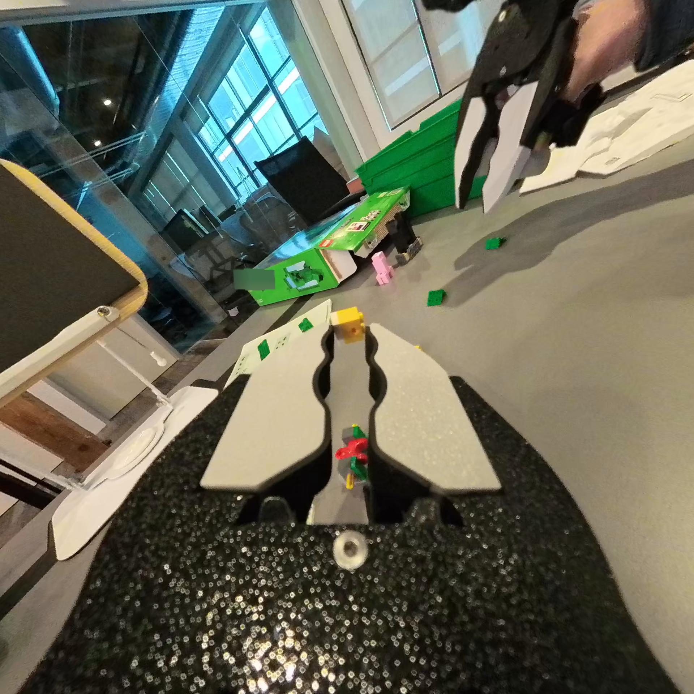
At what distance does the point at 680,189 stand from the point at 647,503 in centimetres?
28.6

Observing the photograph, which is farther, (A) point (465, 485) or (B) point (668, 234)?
(B) point (668, 234)

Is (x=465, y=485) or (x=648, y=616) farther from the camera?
(x=648, y=616)

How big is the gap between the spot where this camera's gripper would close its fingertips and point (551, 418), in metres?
0.124

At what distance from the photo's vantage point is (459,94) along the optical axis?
3.275 metres

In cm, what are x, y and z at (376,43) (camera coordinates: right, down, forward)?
(34.6, -351.3, 337.5)

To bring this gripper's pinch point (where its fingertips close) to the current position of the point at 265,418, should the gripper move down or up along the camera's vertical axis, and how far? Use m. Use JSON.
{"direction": "down", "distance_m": 0.028}

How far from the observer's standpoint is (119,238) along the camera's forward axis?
3342mm

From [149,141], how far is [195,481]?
6.594m

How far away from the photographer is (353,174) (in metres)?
4.098

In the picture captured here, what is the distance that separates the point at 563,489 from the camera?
0.208ft

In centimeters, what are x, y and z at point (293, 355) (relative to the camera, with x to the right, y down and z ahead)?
(-1.9, 0.3, 10.5)

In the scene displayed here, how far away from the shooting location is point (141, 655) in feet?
0.128

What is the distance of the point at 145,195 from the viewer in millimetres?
4923

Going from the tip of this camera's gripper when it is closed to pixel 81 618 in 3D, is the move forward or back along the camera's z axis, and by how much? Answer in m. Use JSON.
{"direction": "back", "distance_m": 0.099}

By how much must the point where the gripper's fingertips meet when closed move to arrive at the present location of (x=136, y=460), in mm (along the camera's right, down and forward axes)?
(-270, 154, 228)

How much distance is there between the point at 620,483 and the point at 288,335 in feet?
1.285

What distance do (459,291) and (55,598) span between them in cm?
47.1

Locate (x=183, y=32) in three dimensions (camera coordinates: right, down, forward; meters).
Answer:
(-1.855, -3.565, 3.302)

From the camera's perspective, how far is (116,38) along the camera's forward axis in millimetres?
3208

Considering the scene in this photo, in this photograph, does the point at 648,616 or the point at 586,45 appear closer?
the point at 648,616

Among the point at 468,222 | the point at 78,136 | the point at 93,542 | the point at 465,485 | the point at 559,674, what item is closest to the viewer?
the point at 559,674

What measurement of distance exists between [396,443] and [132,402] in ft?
13.106

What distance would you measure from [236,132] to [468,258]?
619.4 centimetres

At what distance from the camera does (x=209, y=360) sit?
1.871 ft

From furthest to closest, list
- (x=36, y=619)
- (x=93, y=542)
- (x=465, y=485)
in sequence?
(x=93, y=542) > (x=36, y=619) > (x=465, y=485)

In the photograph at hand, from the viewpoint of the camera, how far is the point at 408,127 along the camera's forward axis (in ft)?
12.289
